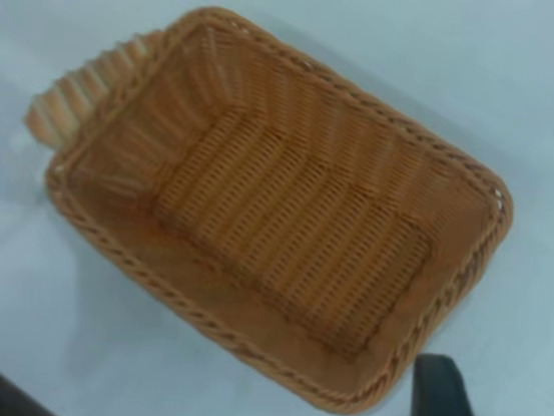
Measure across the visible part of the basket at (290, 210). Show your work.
Real span: about 21.3 cm
Edges: (177, 313), (333, 71)
Apparent span = sqrt((333 - 177)^2 + (313 - 71)^2) = 288 px
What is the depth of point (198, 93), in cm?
51.8
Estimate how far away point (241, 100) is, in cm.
53.3
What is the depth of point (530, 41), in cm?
55.1
